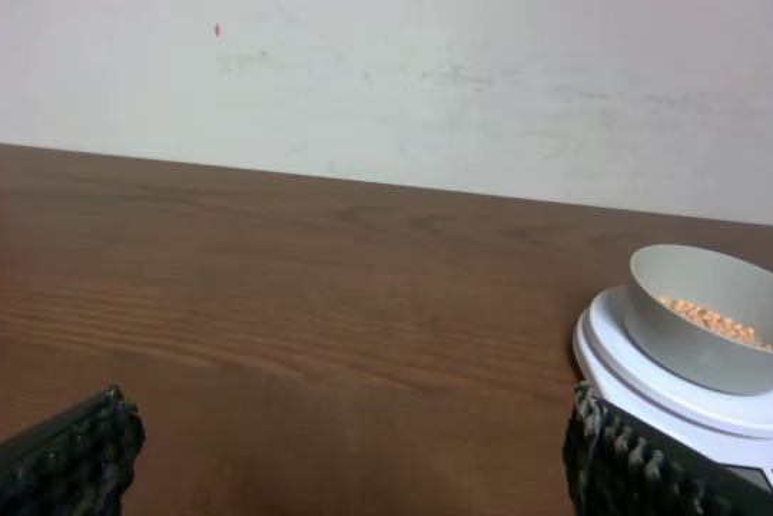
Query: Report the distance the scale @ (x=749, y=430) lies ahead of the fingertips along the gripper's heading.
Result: The scale @ (x=749, y=430): 0.131 m.
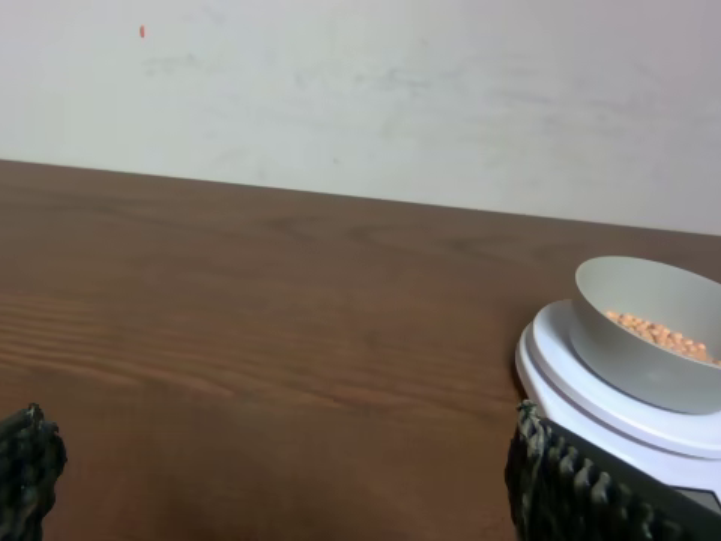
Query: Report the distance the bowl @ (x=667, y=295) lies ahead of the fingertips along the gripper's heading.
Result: The bowl @ (x=667, y=295): 0.230 m.
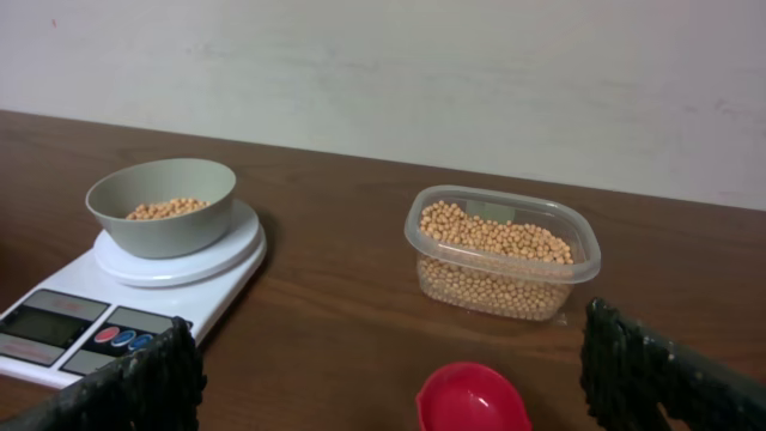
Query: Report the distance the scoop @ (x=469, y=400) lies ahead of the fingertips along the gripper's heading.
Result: The scoop @ (x=469, y=400): 0.109 m.
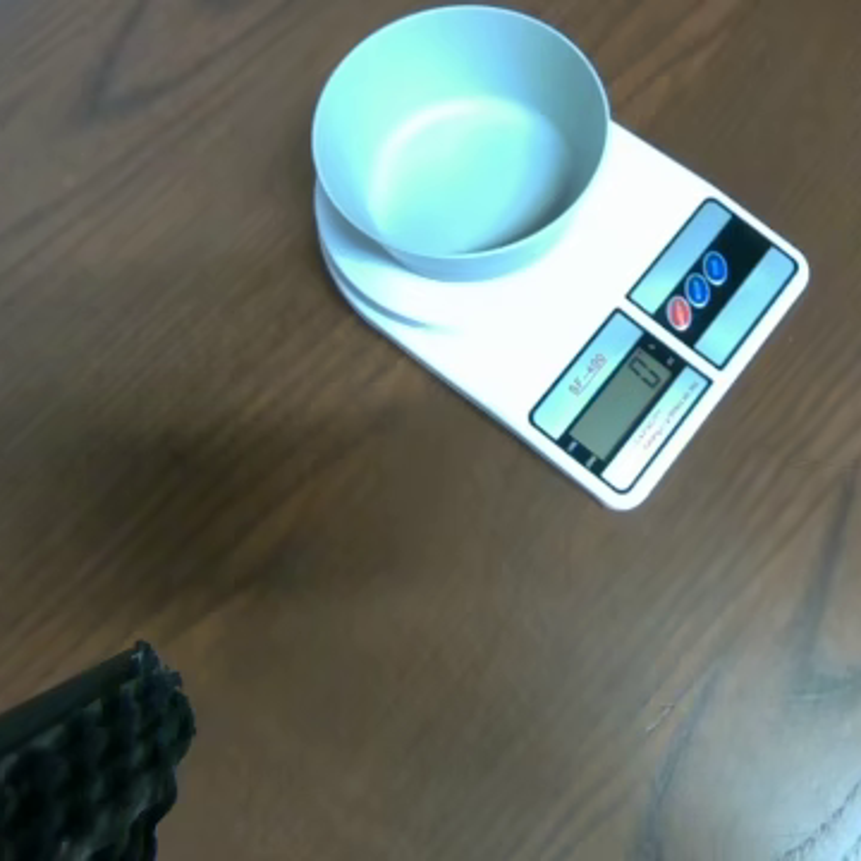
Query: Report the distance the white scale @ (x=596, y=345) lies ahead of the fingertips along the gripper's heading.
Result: The white scale @ (x=596, y=345): 0.259 m.
